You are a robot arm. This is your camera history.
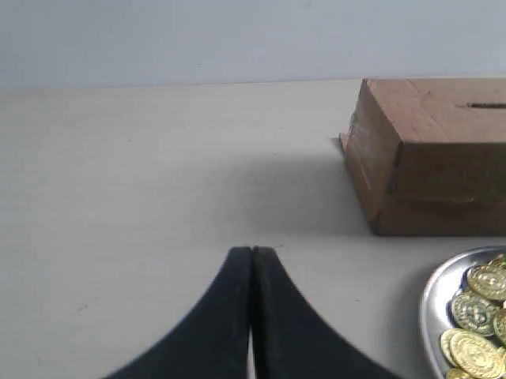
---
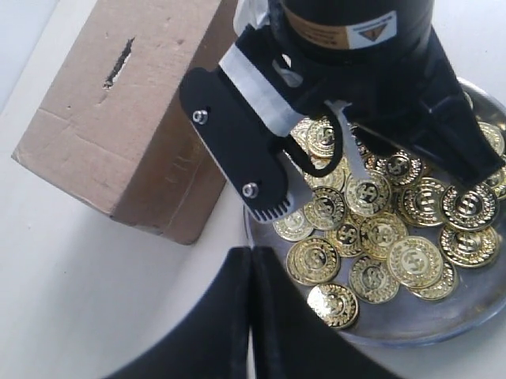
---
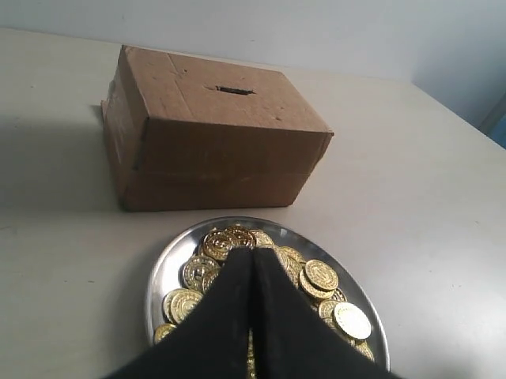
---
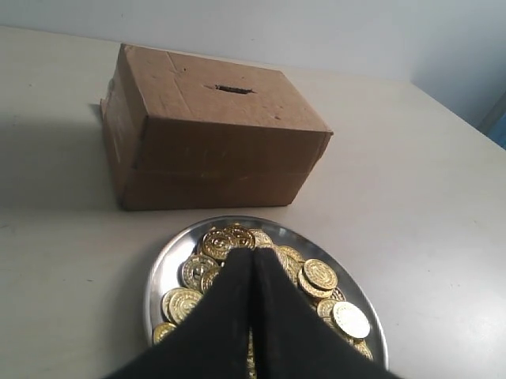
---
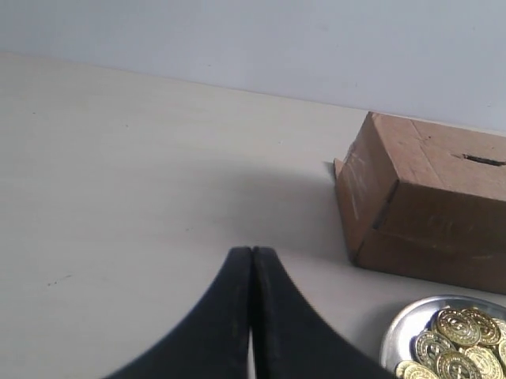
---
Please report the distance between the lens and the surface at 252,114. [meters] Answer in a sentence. The depth at the surface at 252,114 is 0.610 m.
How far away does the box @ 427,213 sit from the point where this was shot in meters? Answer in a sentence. The estimated depth of the box @ 427,213 from the camera is 0.328 m.
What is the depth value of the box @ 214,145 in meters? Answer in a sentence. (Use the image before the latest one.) The range from the camera to the box @ 214,145 is 0.345 m.
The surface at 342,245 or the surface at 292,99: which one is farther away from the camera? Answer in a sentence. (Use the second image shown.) Comparing the surface at 342,245 with the surface at 292,99, the object at greater depth is the surface at 342,245.
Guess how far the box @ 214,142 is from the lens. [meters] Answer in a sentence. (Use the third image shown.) The box @ 214,142 sits 0.342 m from the camera.
